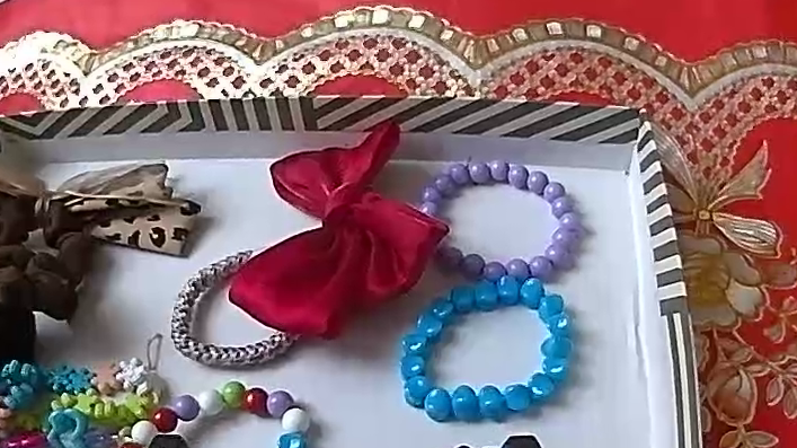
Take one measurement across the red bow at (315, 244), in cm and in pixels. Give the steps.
Real size ≈ 7.3 cm
Edges: (227, 287), (402, 202)
Apparent size = √((402 − 227)² + (287 − 202)²) = 195 px
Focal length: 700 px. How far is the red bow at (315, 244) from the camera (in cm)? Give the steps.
Depth = focal length × real size / apparent size = 700 × 7.3 / 195 = 26.2 cm
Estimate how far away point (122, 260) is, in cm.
30.5
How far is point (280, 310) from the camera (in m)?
0.249
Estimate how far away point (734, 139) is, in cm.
28.5
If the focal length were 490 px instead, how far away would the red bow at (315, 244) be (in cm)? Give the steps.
Depth = focal length × real size / apparent size = 490 × 7.3 / 195 = 18.3 cm
